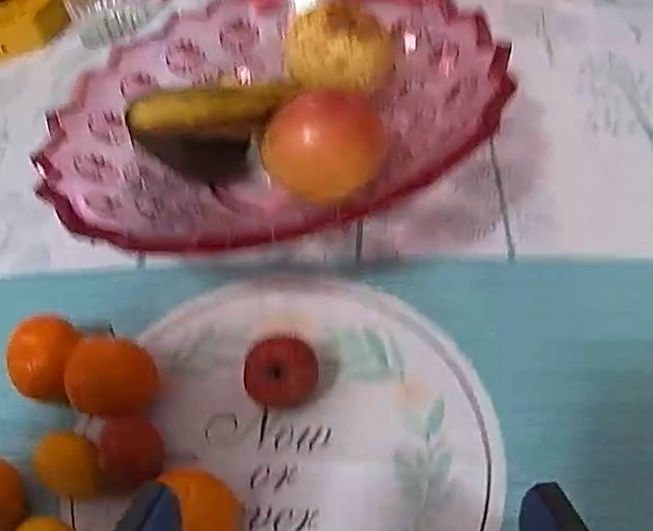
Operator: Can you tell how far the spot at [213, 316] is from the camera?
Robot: 29.1 centimeters.
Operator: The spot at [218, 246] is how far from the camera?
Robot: 22.4 centimeters.
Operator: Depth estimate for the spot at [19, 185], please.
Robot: 40.6 centimeters.
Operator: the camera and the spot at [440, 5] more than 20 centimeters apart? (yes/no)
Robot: Yes.
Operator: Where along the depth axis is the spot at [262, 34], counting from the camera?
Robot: 40.2 centimeters.
